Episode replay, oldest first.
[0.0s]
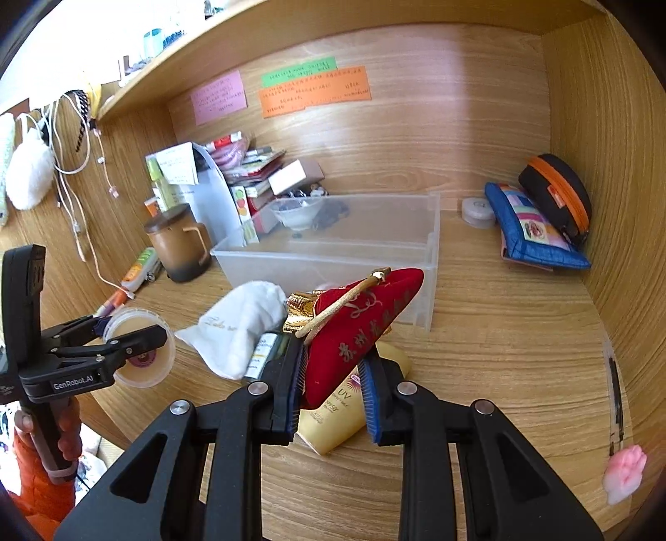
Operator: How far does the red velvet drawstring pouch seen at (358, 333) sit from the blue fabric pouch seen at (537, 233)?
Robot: 28.3 centimeters
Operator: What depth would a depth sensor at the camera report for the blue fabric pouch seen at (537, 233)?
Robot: 23.0 centimeters
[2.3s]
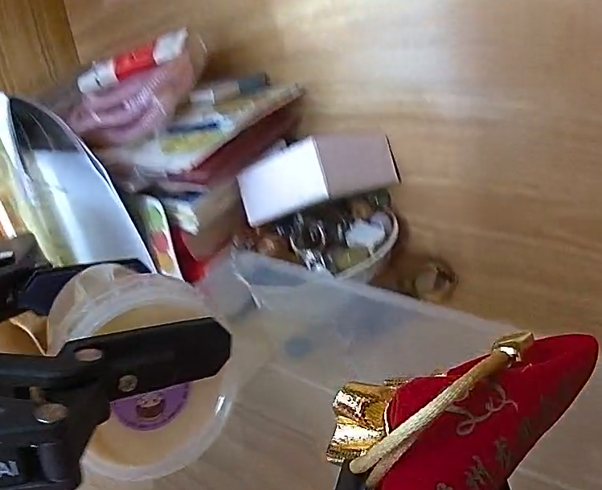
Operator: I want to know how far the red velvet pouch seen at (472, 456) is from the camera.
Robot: 8.5 centimeters
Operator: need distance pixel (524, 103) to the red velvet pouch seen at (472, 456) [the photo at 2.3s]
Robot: 22.4 centimeters
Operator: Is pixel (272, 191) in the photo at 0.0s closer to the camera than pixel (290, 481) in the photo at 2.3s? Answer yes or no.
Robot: no
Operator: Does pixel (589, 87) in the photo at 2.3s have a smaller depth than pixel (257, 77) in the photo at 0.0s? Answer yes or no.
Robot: yes
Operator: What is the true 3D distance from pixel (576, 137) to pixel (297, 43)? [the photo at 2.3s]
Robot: 19.1 centimeters
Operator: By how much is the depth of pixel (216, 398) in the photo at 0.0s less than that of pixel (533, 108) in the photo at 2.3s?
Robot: 3.7 centimeters
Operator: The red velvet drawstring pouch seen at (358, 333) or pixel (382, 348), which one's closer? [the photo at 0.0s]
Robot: the red velvet drawstring pouch seen at (358, 333)
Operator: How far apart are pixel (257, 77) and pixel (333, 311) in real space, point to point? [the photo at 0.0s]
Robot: 49.5 centimeters
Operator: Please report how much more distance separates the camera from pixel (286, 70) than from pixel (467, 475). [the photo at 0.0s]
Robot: 29.8 centimeters
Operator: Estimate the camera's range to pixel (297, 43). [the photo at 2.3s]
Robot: 32.5 centimeters
